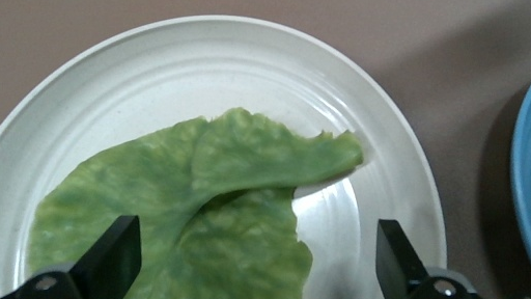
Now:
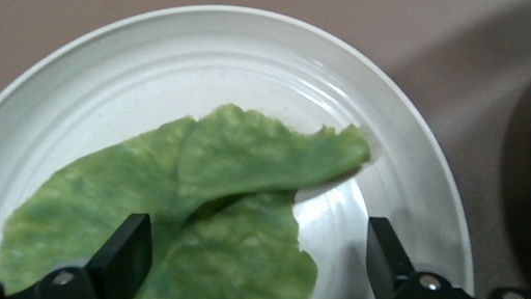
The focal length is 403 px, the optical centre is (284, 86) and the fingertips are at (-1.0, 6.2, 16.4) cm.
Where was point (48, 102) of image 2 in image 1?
[73, 98]
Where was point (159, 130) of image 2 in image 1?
[173, 128]
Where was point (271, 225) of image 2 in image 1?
[272, 217]
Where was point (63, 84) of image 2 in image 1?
[87, 83]
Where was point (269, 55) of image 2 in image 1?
[275, 63]
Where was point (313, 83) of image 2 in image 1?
[314, 90]
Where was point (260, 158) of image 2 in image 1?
[265, 158]
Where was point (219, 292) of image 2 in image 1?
[226, 274]
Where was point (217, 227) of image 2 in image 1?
[224, 217]
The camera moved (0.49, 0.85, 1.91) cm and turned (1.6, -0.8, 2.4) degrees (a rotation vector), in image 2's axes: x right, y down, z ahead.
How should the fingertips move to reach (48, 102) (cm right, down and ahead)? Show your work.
Match in image 1: (73, 98)
Lens distortion: small
Corrected for the turn = (73, 98) rotated by (-1.6, 0.8, -2.4) degrees = (81, 118)
Shift in x = 81 − 48 = 33 px
Pixels from centre = 81 − 284 = -203 px
Depth = (focal length × move right − pixels from centre × move ahead) ÷ shift = (403 × 0.49 − (-203) × 1.91) ÷ 33 = (197.47 − (-387.73)) ÷ 33 = 585.2 ÷ 33 = 17.7 cm
Right of the camera = (x − centre x) × depth ÷ focal length = (48 − 284) × 17.7 ÷ 403 = -10.4 cm
Down from the camera = (y − centre y) × depth ÷ focal length = (102 − 86) × 17.7 ÷ 403 = 0.7 cm
Offset = (right, down, depth) − fingertips = (-10.4, 0.7, 17.7) − (-1.0, 6.2, 16.4) = (-9.4, -5.5, 1.3) cm
Would closing now pinch that exact spot? no
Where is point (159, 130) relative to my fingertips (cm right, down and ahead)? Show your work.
Match in image 1: (173, 128)
Lens distortion: small
Corrected for the turn = (173, 128) rotated by (-1.6, 0.8, -2.4) degrees = (181, 144)
Shift in x = 181 − 159 = 22 px
Pixels from centre = 181 − 284 = -103 px
Depth = (focal length × move right − pixels from centre × move ahead) ÷ shift = (403 × 0.49 − (-103) × 1.91) ÷ 22 = (197.47 − (-196.73)) ÷ 22 = 394.2 ÷ 22 = 17.9 cm
Right of the camera = (x − centre x) × depth ÷ focal length = (159 − 284) × 17.9 ÷ 403 = -5.6 cm
Down from the camera = (y − centre y) × depth ÷ focal length = (130 − 86) × 17.9 ÷ 403 = 2.0 cm
Offset = (right, down, depth) − fingertips = (-5.6, 2.0, 17.9) − (-1.0, 6.2, 16.4) = (-4.6, -4.2, 1.5) cm
Would closing now pinch that exact spot? no
